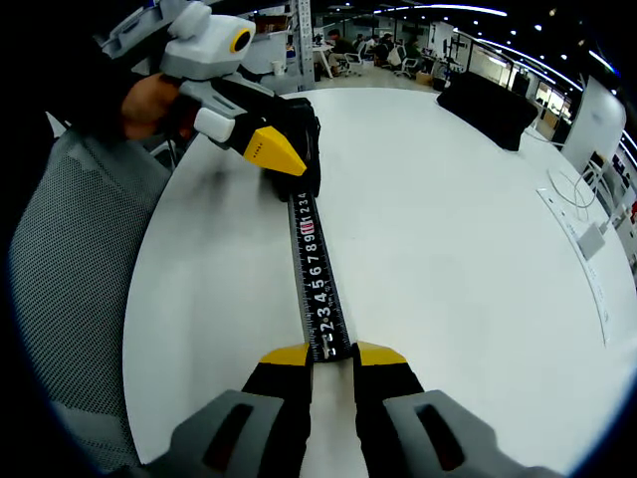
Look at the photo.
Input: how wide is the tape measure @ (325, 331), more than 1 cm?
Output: Yes
